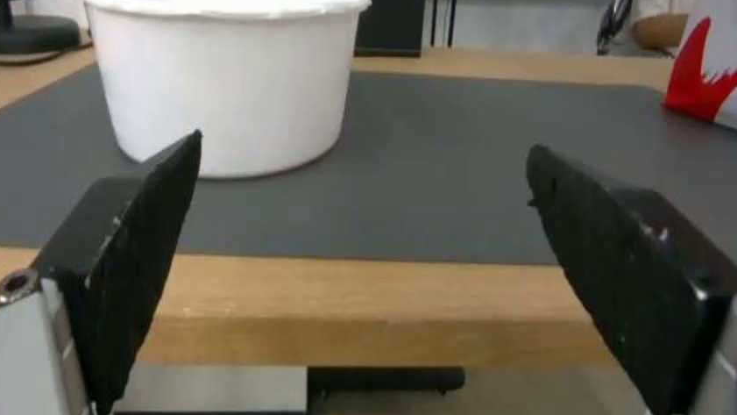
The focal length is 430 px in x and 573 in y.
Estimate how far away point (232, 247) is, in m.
0.246
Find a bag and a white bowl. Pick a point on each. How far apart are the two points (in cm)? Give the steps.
Bag: pixel (712, 72), depth ≈ 45.9 cm
White bowl: pixel (247, 66), depth ≈ 27.9 cm
Offset across the image ≈ 47.4 cm
Depth offset = 45.9 − 27.9 = 18.0 cm
Total distance = √(offset across the image² + depth offset²) = √(47.4² + 18.0²) = 50.7 cm
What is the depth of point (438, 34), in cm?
287.9
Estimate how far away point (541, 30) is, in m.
3.099
